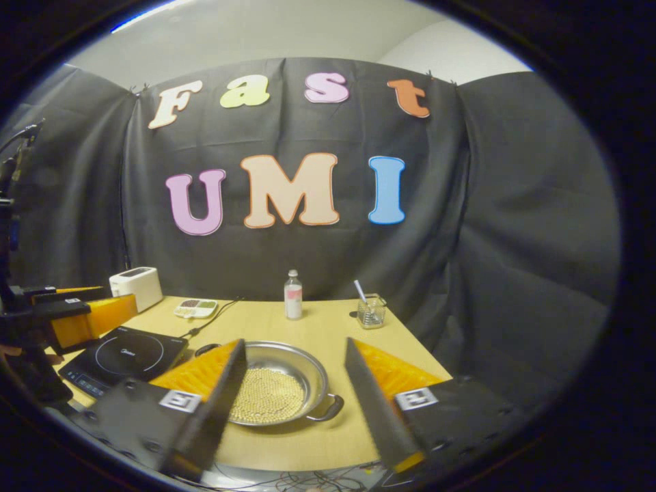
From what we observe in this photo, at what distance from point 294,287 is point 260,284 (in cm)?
23.5

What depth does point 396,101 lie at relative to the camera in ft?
2.445

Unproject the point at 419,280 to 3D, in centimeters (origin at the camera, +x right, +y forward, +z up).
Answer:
(41.8, 92.8, -17.1)

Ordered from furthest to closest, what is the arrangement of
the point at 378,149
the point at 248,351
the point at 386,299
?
the point at 386,299, the point at 378,149, the point at 248,351

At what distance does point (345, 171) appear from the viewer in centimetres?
80.3

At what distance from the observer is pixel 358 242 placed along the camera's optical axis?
875 mm

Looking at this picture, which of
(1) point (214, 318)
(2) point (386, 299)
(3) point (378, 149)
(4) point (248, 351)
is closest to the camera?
(4) point (248, 351)

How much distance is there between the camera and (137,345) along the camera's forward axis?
34.2 cm

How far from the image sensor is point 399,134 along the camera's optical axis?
2.567 feet

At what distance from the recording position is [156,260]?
2.587ft

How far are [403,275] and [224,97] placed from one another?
1.194 meters

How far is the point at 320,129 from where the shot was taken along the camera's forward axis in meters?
0.756

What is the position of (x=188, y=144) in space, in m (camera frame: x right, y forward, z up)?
(-0.567, 0.703, 0.503)

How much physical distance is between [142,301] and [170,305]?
130mm

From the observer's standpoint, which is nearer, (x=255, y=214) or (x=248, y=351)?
(x=248, y=351)

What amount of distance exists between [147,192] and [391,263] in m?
1.141

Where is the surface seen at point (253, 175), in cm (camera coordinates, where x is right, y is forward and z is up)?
(-27.6, 77.2, 30.9)

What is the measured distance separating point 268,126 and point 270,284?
2.438ft

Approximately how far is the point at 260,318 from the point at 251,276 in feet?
0.744

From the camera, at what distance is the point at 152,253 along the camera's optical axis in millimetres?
779

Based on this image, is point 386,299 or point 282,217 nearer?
point 282,217

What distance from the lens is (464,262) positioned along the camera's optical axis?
87.1 cm

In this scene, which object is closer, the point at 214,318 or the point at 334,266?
the point at 214,318
